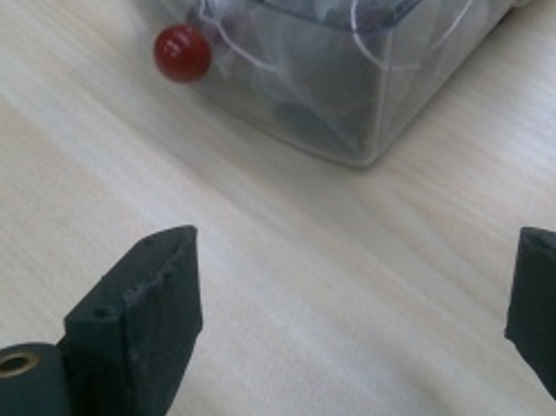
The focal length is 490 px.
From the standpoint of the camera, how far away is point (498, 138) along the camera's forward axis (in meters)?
0.18

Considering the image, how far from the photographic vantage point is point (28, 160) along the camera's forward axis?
6.66 inches

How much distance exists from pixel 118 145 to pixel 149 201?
0.092 feet

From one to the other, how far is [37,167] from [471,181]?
0.15 metres

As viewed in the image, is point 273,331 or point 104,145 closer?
point 273,331

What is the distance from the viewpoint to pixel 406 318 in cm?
13.8

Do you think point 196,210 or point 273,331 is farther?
point 196,210

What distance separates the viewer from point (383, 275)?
146 mm

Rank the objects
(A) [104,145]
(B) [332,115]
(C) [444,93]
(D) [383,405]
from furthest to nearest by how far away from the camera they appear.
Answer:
(C) [444,93] → (A) [104,145] → (B) [332,115] → (D) [383,405]

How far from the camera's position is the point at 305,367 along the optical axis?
129mm

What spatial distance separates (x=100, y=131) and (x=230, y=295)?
8.0cm

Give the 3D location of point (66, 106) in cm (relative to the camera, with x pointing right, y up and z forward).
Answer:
(-7.7, 3.7, 18.4)

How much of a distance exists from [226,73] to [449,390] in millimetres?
116

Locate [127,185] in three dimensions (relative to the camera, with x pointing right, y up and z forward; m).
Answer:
(-0.049, 0.007, 0.164)

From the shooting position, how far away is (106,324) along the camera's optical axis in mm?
65

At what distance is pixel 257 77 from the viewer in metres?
0.15

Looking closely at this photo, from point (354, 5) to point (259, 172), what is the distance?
0.06m

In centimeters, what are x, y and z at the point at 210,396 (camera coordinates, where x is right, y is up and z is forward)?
(-1.7, -4.8, 12.4)

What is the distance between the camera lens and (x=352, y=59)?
0.405 ft

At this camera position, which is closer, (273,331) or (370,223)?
(273,331)

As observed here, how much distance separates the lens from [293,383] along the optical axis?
12.7 centimetres

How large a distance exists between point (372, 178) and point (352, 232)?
0.02 meters

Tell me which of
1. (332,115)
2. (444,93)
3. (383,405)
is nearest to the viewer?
(383,405)
